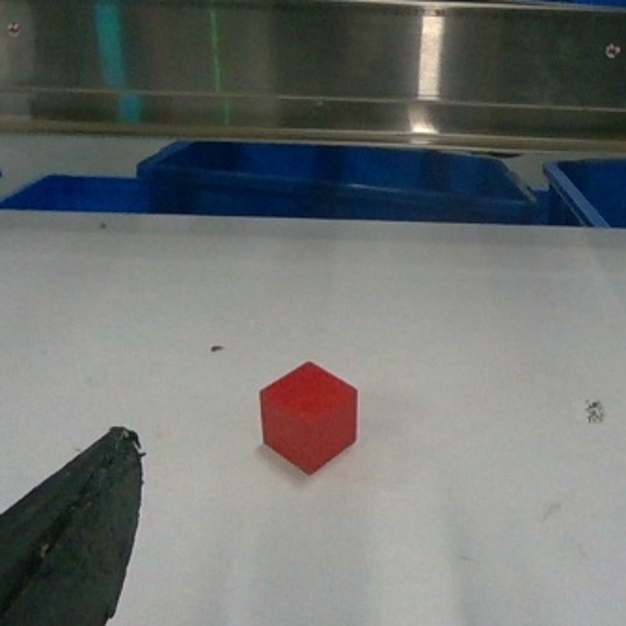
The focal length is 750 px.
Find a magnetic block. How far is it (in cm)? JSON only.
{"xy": [310, 416], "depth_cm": 35.7}
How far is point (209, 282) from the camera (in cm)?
52.1
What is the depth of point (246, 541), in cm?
33.3
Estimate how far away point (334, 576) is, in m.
0.32
